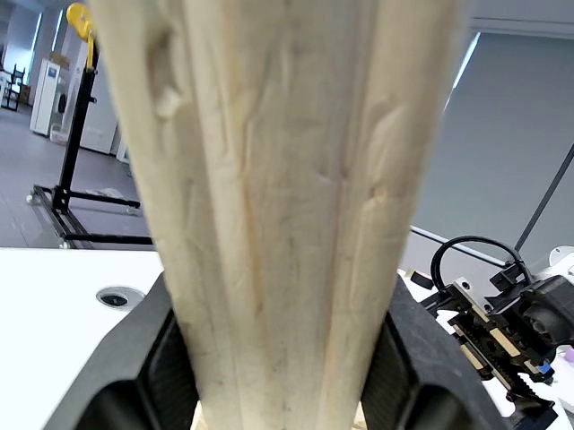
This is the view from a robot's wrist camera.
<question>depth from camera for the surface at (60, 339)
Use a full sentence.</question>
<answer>The z-distance from the camera to the surface at (60, 339) is 25.7 centimetres.</answer>
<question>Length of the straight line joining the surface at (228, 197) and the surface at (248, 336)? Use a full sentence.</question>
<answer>The real-world distance between the surface at (228, 197) and the surface at (248, 336) is approximately 3.2 centimetres.</answer>
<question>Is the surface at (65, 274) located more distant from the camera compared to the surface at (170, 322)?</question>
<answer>yes</answer>
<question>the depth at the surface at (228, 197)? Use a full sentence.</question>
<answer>Seen from the camera, the surface at (228, 197) lies at a depth of 4.7 centimetres.</answer>
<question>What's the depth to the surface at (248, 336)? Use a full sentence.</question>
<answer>The distance from the camera to the surface at (248, 336) comes out to 6.0 centimetres.</answer>
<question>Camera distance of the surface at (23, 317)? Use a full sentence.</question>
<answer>From where the picture was taken, the surface at (23, 317) is about 26.3 centimetres away.</answer>
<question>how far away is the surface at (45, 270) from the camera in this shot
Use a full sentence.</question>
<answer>The surface at (45, 270) lies at roughly 33.6 centimetres from the camera.</answer>
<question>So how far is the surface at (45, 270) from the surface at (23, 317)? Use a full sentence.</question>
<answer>Between the surface at (45, 270) and the surface at (23, 317), the distance is 9.2 centimetres.</answer>
